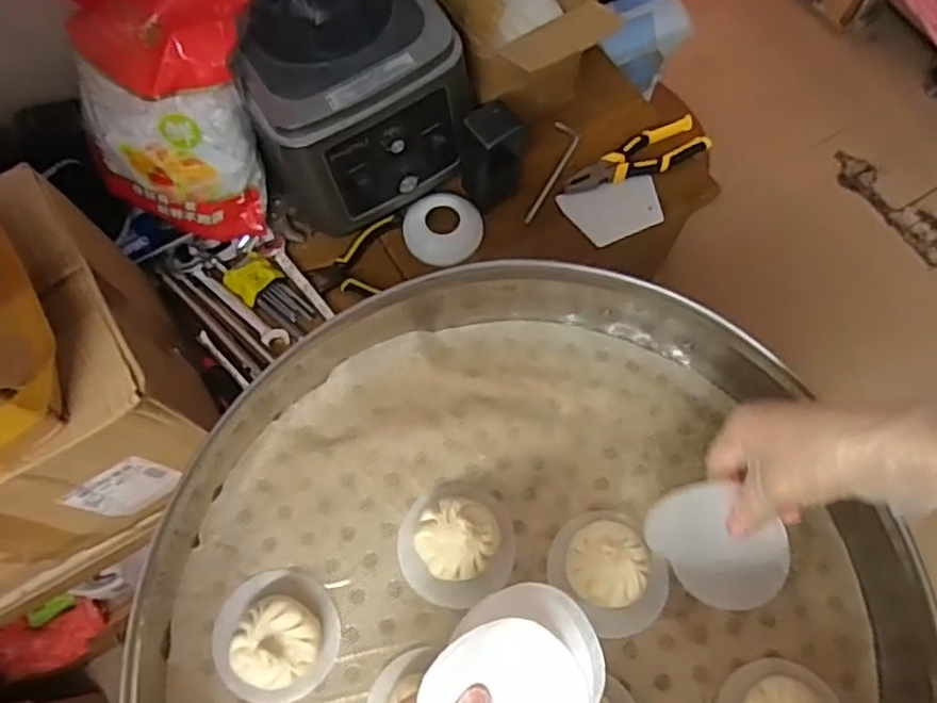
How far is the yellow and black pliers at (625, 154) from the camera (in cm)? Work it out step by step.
Edge pixels: (561, 193), (694, 127)
Actual size parallel to the image plane ≈ 18.4 cm
Apparent size = sqrt((694 - 561)^2 + (193 - 127)^2) = 148 px
Focal length ≈ 700 px
Depth = focal length * actual size / apparent size = 700 * 18.4 / 148 = 87.0 cm
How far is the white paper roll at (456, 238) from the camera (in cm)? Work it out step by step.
Edge pixels: (401, 229), (484, 229)
Actual size parallel to the image plane ≈ 9.8 cm
Apparent size = 484 - 401 = 83 px
Depth = focal length * actual size / apparent size = 700 * 9.8 / 83 = 82.7 cm
